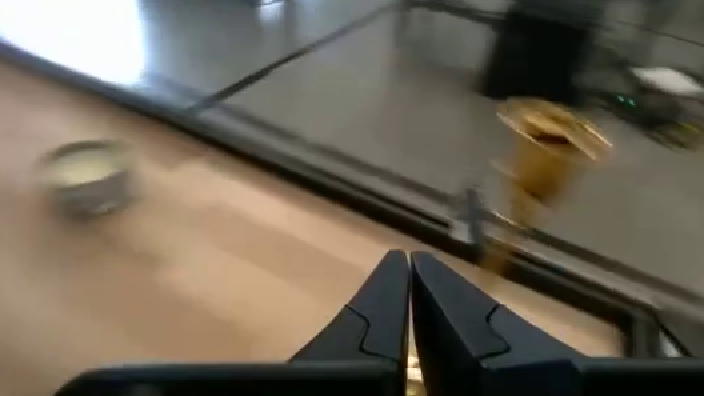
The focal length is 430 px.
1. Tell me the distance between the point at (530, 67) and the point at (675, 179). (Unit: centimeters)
97.0
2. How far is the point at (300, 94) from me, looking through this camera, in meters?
2.361
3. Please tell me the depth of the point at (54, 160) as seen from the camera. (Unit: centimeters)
34.5
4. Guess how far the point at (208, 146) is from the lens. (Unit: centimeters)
43.4
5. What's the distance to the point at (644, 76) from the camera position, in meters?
2.647
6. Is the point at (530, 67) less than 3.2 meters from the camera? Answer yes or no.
Yes.
